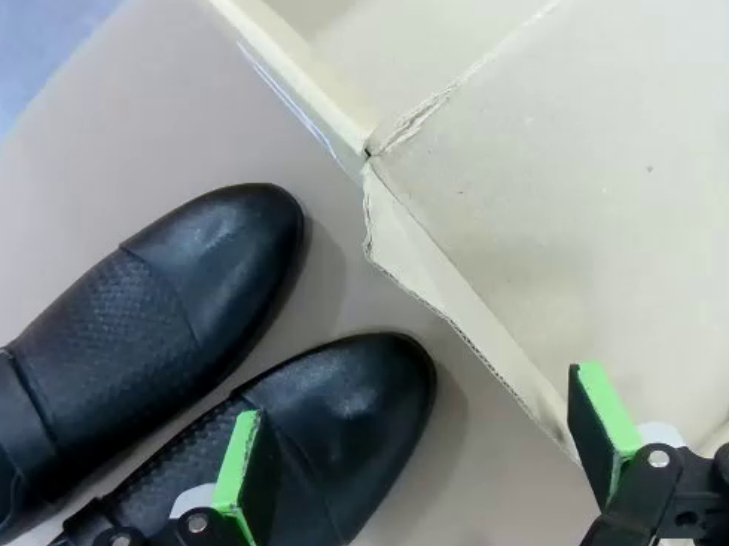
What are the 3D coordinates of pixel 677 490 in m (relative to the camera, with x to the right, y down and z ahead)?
(0.060, 0.041, 0.085)

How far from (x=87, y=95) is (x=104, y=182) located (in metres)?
0.062

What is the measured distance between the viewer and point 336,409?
0.216m

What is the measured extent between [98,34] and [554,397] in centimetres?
32.7

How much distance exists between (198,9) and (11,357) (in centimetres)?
21.7

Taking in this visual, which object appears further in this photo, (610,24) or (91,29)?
(91,29)

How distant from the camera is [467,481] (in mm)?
240

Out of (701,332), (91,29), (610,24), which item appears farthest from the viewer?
(91,29)

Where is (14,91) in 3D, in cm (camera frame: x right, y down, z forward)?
(-115.4, -60.1, 145.6)

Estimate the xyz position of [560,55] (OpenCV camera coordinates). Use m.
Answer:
(0.052, -0.056, 0.127)

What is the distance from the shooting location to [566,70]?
0.423 feet

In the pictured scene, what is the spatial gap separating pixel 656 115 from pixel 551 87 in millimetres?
39

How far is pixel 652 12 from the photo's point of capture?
12.8 cm

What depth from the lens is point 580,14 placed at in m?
0.125

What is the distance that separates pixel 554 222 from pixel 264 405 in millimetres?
138

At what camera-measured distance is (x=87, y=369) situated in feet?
0.669

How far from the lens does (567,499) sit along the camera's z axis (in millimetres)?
231

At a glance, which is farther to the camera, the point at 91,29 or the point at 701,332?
the point at 91,29

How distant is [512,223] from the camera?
143 mm

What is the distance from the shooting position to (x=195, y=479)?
0.656 ft

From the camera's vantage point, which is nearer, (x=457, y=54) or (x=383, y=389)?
(x=383, y=389)

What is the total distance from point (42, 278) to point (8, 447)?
13.8 cm

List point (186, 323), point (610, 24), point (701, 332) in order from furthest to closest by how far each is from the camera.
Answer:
1. point (186, 323)
2. point (701, 332)
3. point (610, 24)
